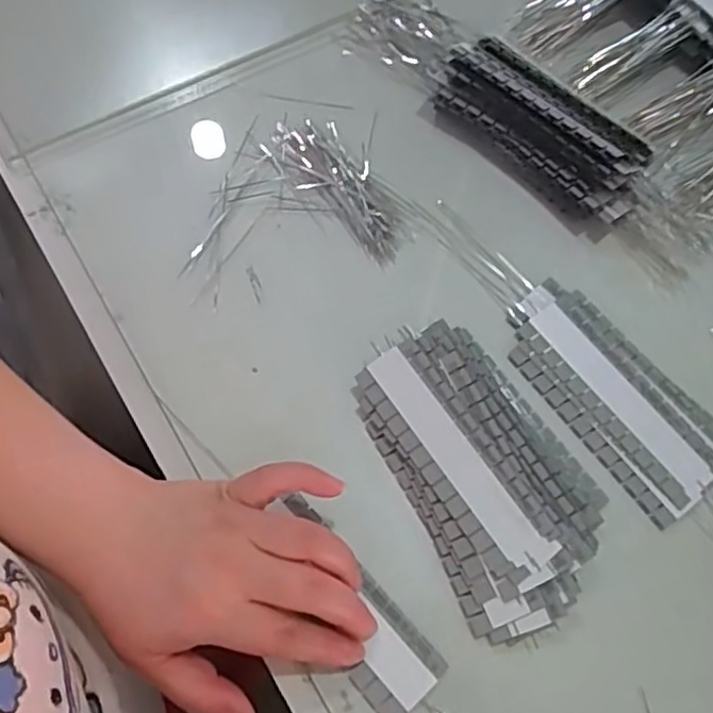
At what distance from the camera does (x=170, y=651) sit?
31.2 centimetres

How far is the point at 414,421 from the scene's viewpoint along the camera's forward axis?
1.233 feet

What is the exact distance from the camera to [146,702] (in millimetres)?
424

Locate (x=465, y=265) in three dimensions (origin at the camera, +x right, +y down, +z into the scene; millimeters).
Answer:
(69, -57, 434)

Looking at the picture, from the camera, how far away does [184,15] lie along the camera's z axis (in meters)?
0.866

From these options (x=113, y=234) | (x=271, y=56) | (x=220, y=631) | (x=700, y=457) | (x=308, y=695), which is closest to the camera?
(x=220, y=631)

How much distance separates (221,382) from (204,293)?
57 millimetres

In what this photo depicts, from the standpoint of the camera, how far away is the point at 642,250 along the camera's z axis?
1.447ft

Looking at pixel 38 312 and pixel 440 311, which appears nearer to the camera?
pixel 440 311

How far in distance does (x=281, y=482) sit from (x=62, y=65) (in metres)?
0.787

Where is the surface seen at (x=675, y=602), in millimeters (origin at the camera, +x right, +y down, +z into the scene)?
(167, 129, 362)

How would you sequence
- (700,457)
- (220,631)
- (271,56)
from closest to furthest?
(220,631)
(700,457)
(271,56)

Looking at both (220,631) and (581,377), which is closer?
(220,631)

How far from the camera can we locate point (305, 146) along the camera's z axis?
455mm

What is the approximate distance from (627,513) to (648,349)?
9.9 centimetres

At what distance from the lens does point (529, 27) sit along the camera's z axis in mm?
506

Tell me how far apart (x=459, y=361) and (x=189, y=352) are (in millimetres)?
156

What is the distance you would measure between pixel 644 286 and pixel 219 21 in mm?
685

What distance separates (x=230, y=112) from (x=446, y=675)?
1.200ft

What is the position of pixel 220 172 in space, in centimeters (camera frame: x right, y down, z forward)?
(-8.8, -11.8, 44.6)

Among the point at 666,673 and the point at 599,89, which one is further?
the point at 599,89

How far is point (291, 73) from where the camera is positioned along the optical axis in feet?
1.549

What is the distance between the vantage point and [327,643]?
329 mm
